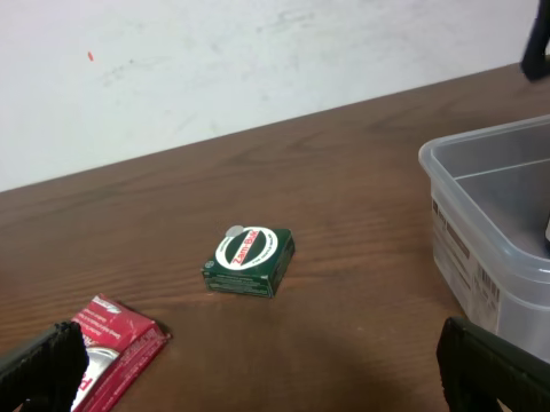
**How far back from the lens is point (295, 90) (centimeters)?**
58.1 cm

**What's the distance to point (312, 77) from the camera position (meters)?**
0.572 m

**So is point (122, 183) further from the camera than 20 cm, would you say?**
yes

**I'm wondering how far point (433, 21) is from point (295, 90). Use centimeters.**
21.8 cm

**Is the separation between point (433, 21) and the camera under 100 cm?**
yes

